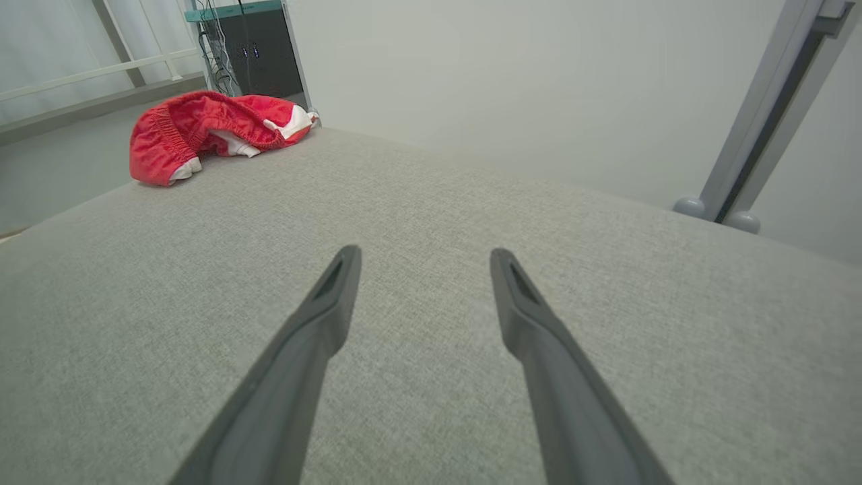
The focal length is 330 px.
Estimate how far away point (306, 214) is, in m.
0.277
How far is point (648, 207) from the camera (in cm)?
27.4
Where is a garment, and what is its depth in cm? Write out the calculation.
Pixel: (208, 131)
Endpoints: (129, 155), (291, 102)
Size in pixels = sqrt((291 - 129)**2 + (155 - 102)**2) = 170 px
Physical size ~ 21.1 cm
Depth = focal length * physical size / size in pixels = 330 * 21.1 / 170 = 41.0 cm
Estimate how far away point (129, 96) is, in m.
2.247
